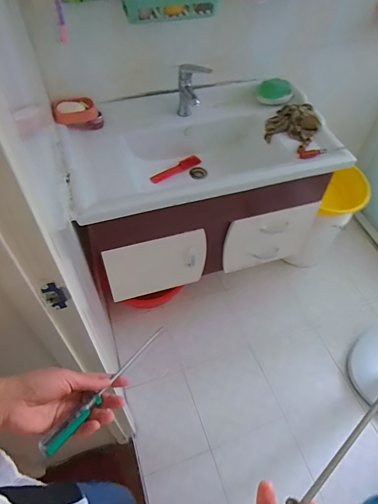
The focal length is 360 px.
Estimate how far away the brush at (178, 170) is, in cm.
120.9
